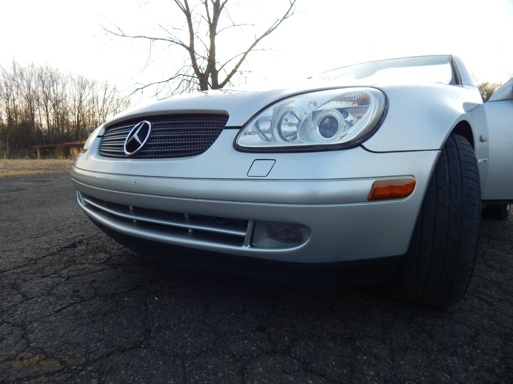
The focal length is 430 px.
estimated depth of the headlight assembly at column 315, row 121 - 1.37 m.
